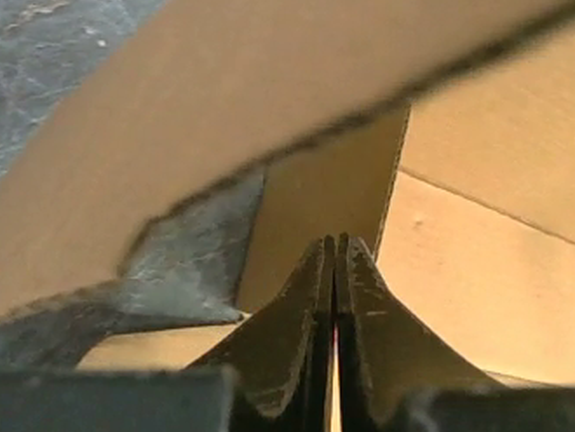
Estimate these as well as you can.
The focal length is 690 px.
<question>Where along the depth axis is the surface at (358, 218), counting from the camera, in cm? Just the number.</question>
<answer>16.1</answer>
<question>Give me the depth of the surface at (487, 326). [cm] Just the number.</question>
<answer>26.4</answer>
<question>Need the closer of the surface at (363, 262) and the surface at (448, 251) to the camera.</question>
<answer>surface at (363, 262)</answer>
